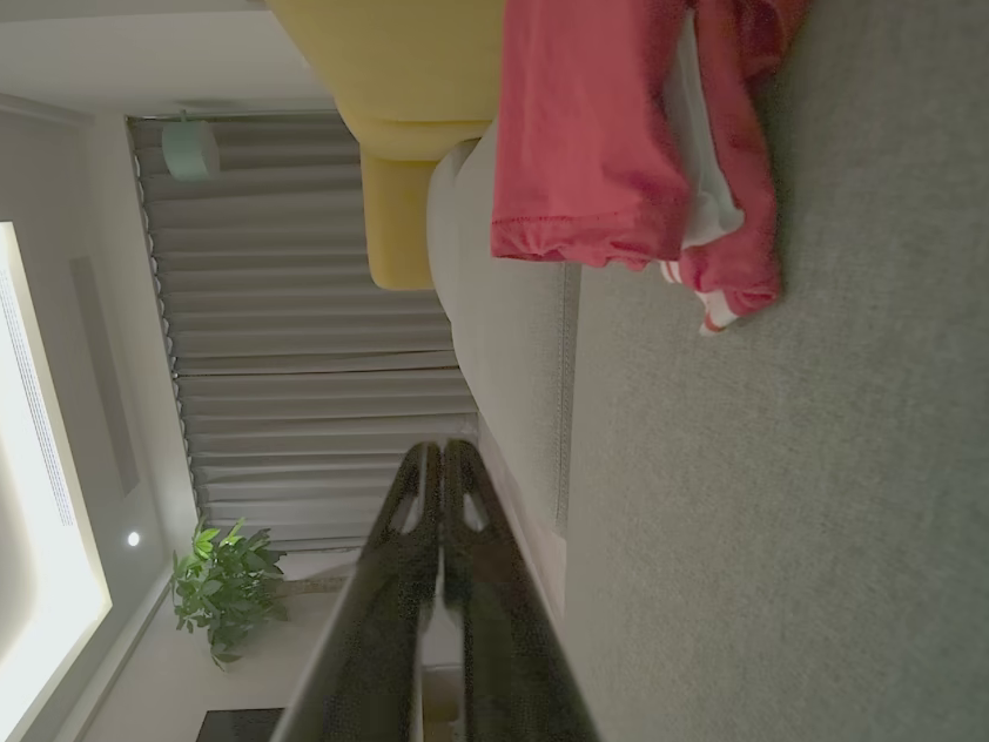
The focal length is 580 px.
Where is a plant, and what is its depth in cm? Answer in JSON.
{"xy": [224, 585], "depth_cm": 336.1}
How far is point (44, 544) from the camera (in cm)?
281.6
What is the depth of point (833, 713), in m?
0.152
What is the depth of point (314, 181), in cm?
343.0
